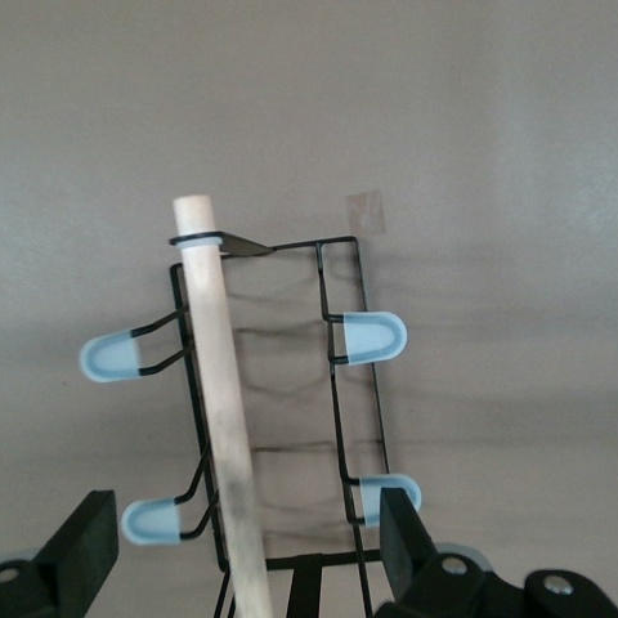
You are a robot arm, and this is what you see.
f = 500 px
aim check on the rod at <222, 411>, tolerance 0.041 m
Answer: Yes
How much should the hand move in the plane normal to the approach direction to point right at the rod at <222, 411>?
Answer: Left: 0.011 m, up: 0.027 m.
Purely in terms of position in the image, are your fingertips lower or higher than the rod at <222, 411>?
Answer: Lower.
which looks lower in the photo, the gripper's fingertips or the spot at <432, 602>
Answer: The spot at <432, 602>.
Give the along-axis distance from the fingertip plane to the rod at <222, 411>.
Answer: 0.016 m.
